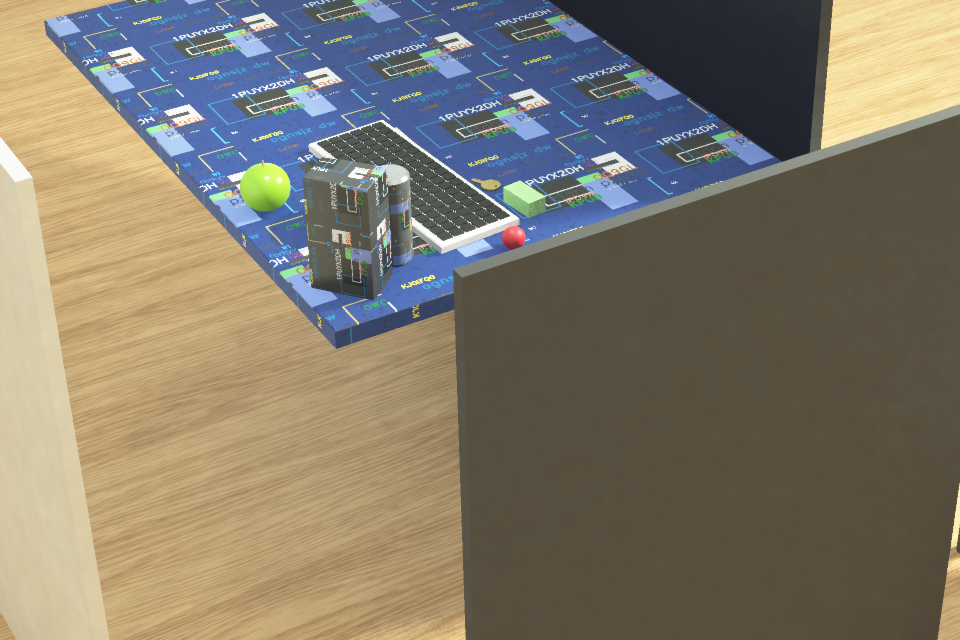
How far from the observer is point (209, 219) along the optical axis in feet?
13.953

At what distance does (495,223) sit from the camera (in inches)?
109.89

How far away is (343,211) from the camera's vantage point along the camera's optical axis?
8.530 ft

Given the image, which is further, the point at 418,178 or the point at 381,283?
the point at 418,178

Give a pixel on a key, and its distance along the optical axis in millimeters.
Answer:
(488,185), 2899 millimeters

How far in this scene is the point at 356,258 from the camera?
2634mm

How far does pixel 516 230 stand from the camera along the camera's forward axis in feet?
8.996

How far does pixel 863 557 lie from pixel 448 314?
132.4cm

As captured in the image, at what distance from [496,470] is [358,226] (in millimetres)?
430

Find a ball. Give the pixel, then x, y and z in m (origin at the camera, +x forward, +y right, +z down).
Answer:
(513, 237), at (2.738, 0.045, -0.112)

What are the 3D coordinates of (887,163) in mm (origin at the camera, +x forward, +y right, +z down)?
(2433, 491, -189)

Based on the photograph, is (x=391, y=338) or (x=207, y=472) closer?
(x=207, y=472)

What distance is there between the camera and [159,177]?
14.454ft

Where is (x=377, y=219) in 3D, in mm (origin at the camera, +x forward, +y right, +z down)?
(2618, -133, -130)

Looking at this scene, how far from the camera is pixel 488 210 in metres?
2.818

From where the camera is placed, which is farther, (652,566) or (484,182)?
(484,182)

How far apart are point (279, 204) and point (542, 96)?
514 millimetres

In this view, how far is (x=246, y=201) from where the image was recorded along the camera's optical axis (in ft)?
9.304

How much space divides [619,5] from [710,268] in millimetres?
961
